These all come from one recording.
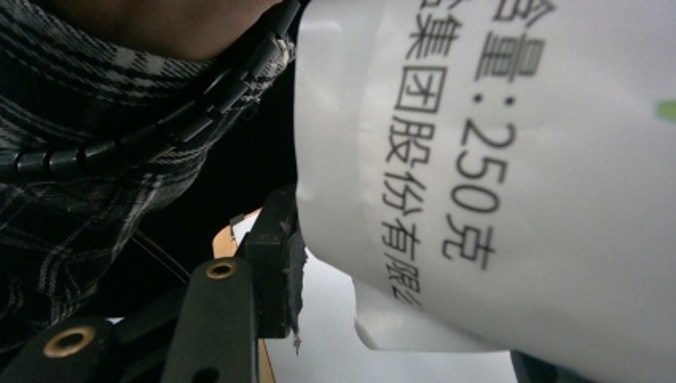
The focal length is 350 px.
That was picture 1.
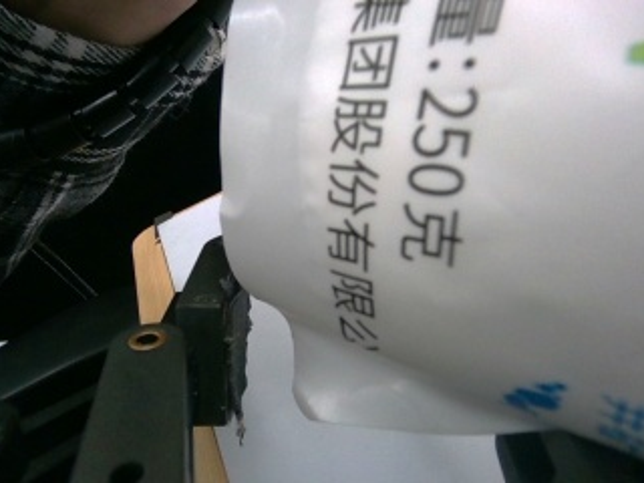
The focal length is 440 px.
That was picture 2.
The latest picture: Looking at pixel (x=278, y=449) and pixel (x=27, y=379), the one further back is pixel (x=27, y=379).
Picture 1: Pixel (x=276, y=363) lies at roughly 23.2 centimeters from the camera.
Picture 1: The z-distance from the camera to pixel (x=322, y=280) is 27.9 centimeters.
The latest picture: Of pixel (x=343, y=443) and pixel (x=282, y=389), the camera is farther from pixel (x=282, y=389).
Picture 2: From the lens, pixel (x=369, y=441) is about 18.7 centimeters away.
